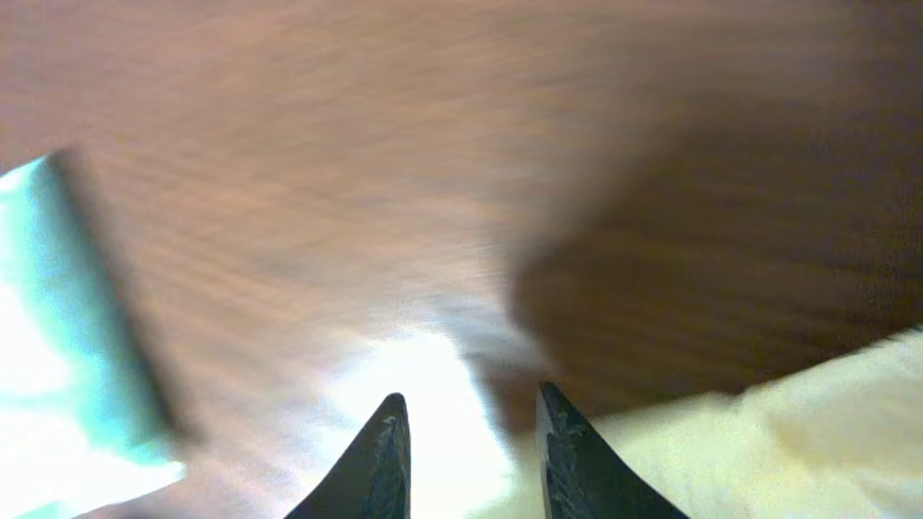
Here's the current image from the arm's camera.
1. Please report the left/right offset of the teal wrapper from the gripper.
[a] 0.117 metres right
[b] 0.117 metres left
[b]
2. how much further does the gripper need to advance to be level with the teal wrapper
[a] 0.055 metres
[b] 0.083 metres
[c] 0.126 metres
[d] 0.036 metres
[d]
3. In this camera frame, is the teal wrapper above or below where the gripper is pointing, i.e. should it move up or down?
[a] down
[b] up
[a]
